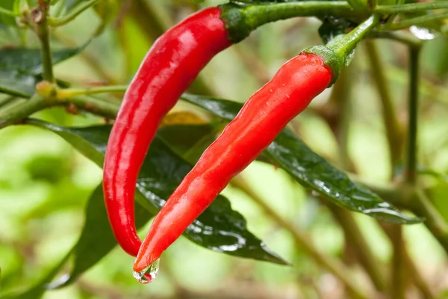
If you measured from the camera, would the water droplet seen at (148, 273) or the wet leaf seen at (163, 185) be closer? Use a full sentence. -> From the camera's viewpoint, the closer of the water droplet seen at (148, 273) and the wet leaf seen at (163, 185) is the water droplet.
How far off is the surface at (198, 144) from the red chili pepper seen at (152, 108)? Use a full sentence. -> distance from the red chili pepper seen at (152, 108) to the surface at (198, 144) is roughly 2.1 inches
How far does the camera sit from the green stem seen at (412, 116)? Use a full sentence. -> The green stem seen at (412, 116) sits 11.3 inches from the camera.
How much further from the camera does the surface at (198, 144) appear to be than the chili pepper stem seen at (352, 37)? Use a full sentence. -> Along the optical axis, the surface at (198, 144) is offset behind the chili pepper stem seen at (352, 37) by 2.8 inches.
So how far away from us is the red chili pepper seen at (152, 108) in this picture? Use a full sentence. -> Judging by eye, the red chili pepper seen at (152, 108) is 8.5 inches from the camera.
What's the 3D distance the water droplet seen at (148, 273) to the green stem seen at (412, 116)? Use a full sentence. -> The Euclidean distance from the water droplet seen at (148, 273) to the green stem seen at (412, 116) measures 5.3 inches.
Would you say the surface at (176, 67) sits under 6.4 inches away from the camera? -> No.
